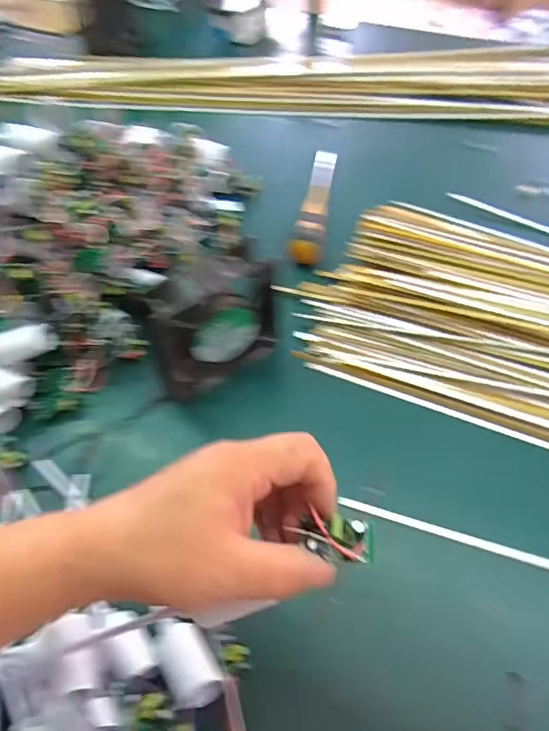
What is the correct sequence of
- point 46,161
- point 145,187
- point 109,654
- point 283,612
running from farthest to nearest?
point 145,187 > point 46,161 > point 283,612 > point 109,654

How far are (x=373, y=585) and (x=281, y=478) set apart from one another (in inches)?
7.67

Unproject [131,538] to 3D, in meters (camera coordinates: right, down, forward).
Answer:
(-0.061, 0.074, 0.214)

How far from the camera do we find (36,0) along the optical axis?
109.5 cm

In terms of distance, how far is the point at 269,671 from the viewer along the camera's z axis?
13.50 inches

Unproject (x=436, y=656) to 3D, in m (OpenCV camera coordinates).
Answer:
(0.113, 0.203, 0.349)

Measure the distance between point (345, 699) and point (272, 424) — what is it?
0.776 feet

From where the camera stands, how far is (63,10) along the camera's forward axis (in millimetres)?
1114

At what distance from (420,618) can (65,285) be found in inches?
16.17

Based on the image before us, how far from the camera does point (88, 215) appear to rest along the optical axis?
0.448m

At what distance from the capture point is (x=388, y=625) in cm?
36.1

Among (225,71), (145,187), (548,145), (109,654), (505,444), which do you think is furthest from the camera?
(225,71)

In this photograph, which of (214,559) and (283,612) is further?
(283,612)

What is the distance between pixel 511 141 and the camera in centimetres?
79.7

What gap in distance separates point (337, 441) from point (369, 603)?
0.162 meters

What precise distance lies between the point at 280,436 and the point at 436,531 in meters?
0.228

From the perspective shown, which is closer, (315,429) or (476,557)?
(476,557)

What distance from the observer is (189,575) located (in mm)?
212

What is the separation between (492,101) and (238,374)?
0.691 m

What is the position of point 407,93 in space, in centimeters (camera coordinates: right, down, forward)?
(23.8, -48.6, 89.1)

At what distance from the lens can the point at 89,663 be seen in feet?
0.950

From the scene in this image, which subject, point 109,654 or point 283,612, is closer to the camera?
point 109,654

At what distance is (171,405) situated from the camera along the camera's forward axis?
478 millimetres
